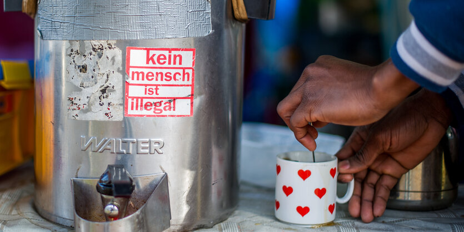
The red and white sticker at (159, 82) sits 0.801 metres from the camera.
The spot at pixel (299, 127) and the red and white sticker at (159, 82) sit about 0.198 metres from each other.
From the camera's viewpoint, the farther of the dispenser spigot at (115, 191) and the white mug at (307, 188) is the white mug.
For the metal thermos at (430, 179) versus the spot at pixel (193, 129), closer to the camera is the spot at pixel (193, 129).
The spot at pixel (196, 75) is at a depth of 0.823 metres.
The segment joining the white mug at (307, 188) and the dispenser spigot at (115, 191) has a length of 0.271 metres.
